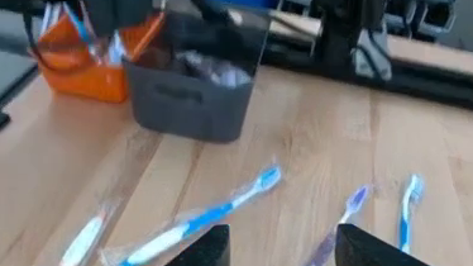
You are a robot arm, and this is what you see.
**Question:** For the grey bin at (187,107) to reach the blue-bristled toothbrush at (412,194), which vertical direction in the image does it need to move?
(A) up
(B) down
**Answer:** B

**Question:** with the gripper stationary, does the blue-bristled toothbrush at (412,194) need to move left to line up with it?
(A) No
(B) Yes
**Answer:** B

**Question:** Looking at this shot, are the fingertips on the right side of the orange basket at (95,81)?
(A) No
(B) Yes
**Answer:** B

